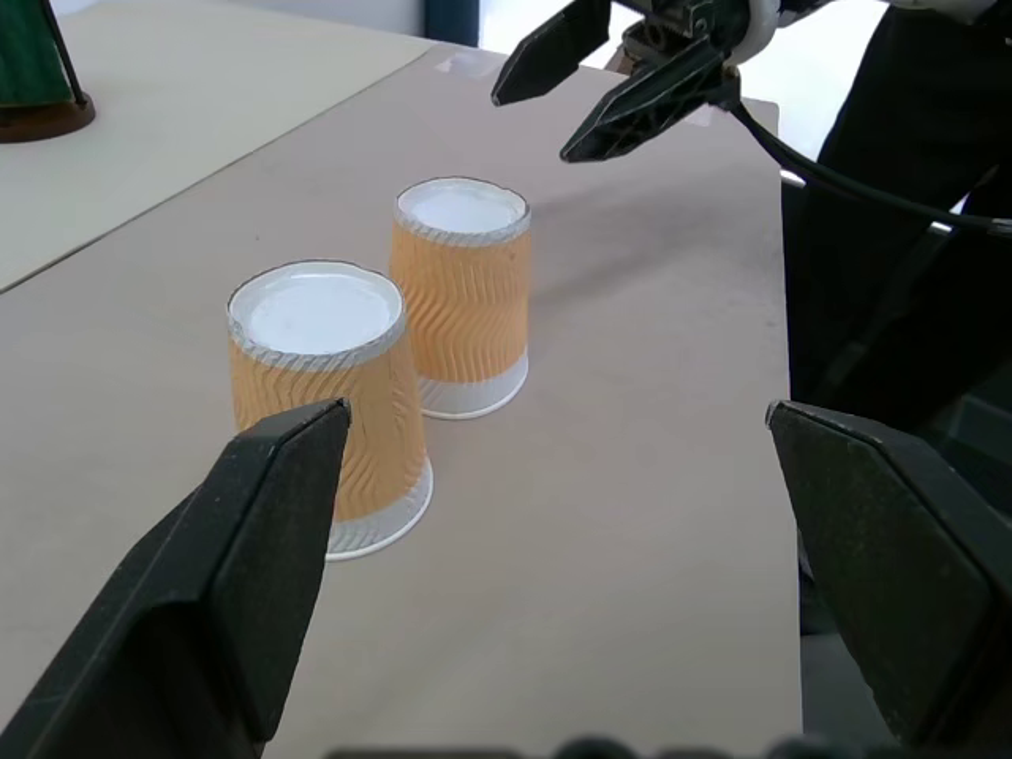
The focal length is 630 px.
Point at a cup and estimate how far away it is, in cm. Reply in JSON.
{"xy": [462, 230], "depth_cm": 23.6}
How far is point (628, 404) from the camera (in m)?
0.297
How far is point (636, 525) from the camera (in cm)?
24.4
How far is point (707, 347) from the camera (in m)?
0.336
